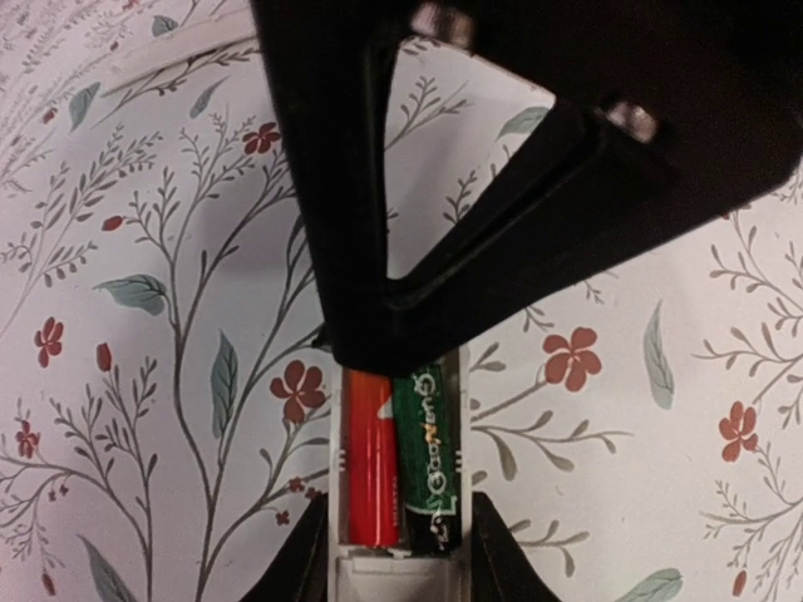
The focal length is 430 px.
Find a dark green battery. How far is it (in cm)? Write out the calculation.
Pixel: (430, 498)
Endpoints: (399, 463), (455, 456)
Size in the image = sqrt((455 - 399)^2 + (463 - 456)^2) = 56 px
Real size ≈ 1.1 cm
Distance = focal length * real size / size in the image = 430 * 1.1 / 56 = 8.4 cm
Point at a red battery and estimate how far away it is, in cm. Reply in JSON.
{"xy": [369, 406], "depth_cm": 8.5}
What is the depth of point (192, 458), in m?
0.102
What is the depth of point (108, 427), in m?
0.104
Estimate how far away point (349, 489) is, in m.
0.080
